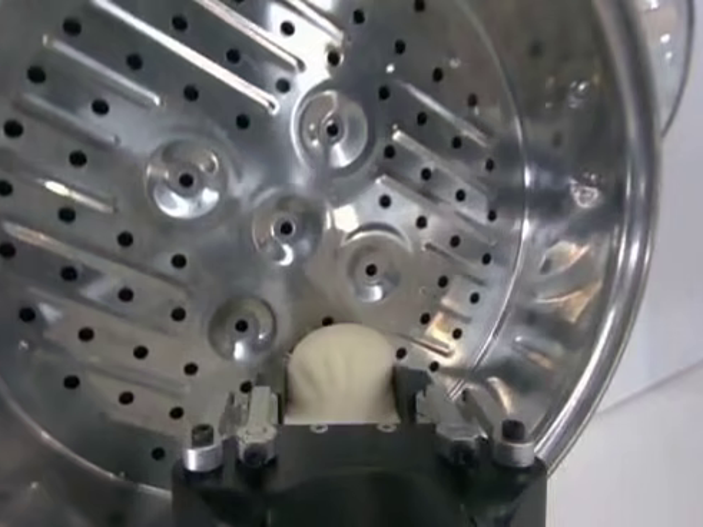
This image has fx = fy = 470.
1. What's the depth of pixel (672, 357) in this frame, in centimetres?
58.8 centimetres
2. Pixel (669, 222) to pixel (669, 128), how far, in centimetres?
10.2 centimetres
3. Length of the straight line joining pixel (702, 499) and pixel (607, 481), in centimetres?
7.2 centimetres
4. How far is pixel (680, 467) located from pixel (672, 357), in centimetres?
16.1 centimetres
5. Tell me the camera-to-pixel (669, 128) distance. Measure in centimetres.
52.2 centimetres
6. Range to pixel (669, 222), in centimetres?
54.6 centimetres
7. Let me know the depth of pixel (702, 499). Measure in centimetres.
43.2 centimetres
